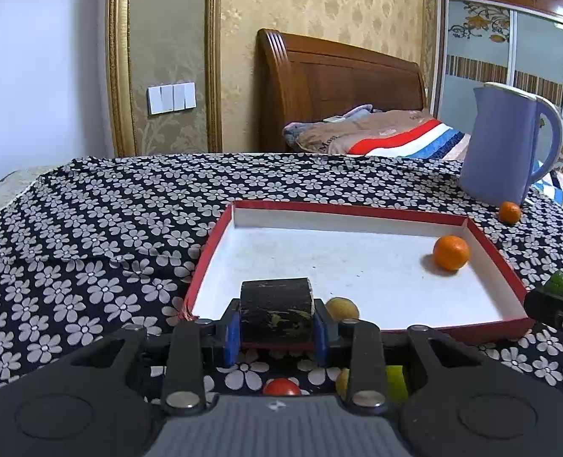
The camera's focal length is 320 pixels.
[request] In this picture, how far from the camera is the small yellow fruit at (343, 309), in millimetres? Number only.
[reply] 247
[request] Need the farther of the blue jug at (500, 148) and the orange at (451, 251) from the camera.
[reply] blue jug
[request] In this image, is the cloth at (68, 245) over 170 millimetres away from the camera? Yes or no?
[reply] Yes.
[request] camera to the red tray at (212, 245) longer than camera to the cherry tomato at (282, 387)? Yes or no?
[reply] Yes.
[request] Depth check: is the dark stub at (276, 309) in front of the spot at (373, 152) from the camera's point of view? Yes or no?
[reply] Yes.
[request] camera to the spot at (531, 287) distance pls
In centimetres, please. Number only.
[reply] 30.4
